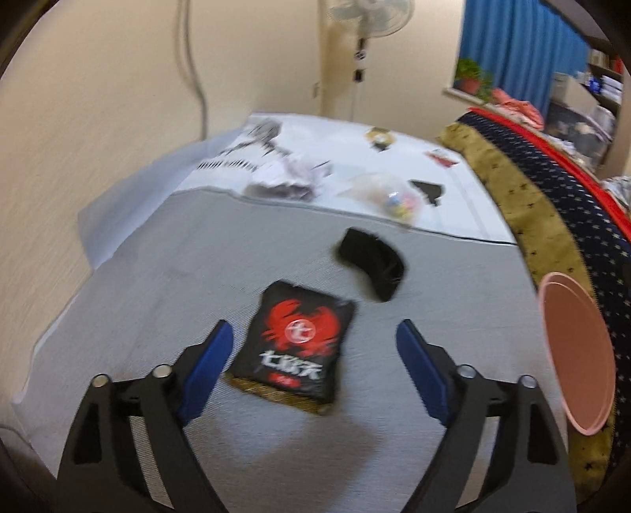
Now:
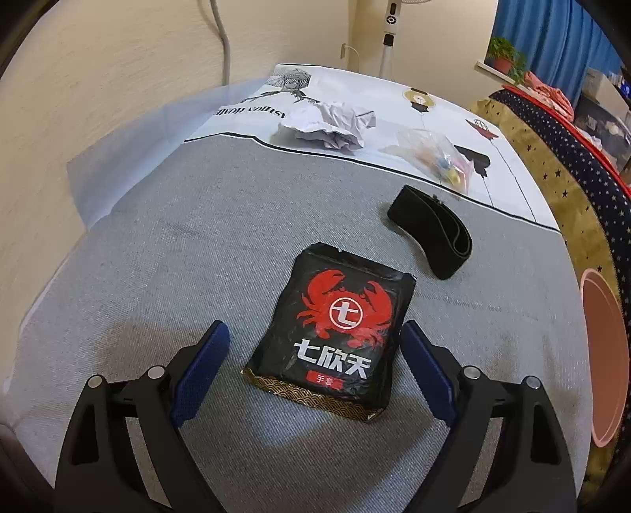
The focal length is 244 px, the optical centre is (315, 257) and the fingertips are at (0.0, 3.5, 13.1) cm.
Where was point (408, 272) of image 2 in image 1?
[351, 298]
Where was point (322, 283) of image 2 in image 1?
[282, 309]
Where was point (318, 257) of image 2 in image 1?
[279, 290]
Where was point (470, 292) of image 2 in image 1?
[410, 309]
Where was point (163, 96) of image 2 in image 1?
[152, 153]
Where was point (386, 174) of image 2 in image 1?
[339, 217]
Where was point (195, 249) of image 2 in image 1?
[183, 286]
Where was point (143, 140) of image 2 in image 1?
[137, 193]
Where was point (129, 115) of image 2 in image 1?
[125, 171]
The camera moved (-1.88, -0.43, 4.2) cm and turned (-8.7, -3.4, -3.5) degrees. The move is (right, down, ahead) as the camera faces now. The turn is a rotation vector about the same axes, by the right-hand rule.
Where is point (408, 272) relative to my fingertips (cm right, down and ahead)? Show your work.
In image 1: (351, 298)
Lens distortion: too large to triangulate
Depth ≈ 14.5 cm
Right of the camera ≈ 5.8 cm
Down from the camera ≈ 0.9 cm
From the fingertips = (right, down, depth) - fingertips = (5.8, 0.9, 14.5) - (0.0, 3.5, 13.1) = (5.8, -2.6, 1.4) cm
Would the fingertips close on that exact spot? no
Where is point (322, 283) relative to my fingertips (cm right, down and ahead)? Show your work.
In image 1: (282, 309)
Lens distortion: small
Corrected for the turn = (282, 309) rotated by (8.7, 3.4, 3.5) degrees = (295, 269)
Disparity in x = 295 - 322 = -27 px
Pixels from centre = 295 - 315 = -20 px
Depth = (focal length * move right - pixels from centre * move ahead) / disparity = (244 * (-1.88) - (-20) * 4.2) / (-27) = (-458.72 - (-84)) / (-27) = -374.72 / (-27) = 13.9 cm
Right of the camera = (x - centre x) * depth / focal length = (322 - 315) * 13.9 / 244 = 0.4 cm
Down from the camera = (y - centre y) * depth / focal length = (283 - 257) * 13.9 / 244 = 1.5 cm
From the fingertips = (right, down, depth) - fingertips = (0.4, 1.5, 13.9) - (0.0, 3.5, 13.1) = (0.4, -2.0, 0.8) cm
Would the fingertips close on that exact spot? maybe
